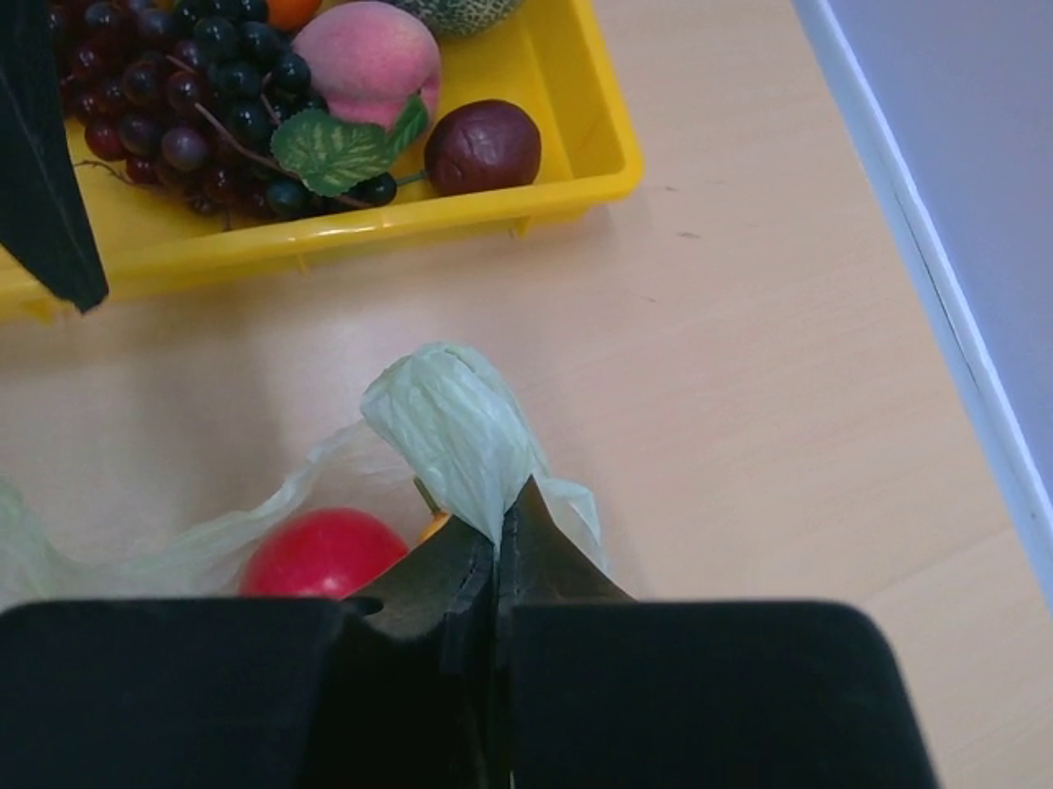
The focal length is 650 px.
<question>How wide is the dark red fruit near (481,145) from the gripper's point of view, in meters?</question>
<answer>0.062 meters</answer>
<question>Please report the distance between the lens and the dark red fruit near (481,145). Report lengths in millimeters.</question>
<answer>338 millimeters</answer>
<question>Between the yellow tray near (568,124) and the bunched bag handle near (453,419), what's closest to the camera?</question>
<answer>the bunched bag handle</answer>
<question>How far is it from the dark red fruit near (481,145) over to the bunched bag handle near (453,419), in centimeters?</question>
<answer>25.3 centimeters</answer>
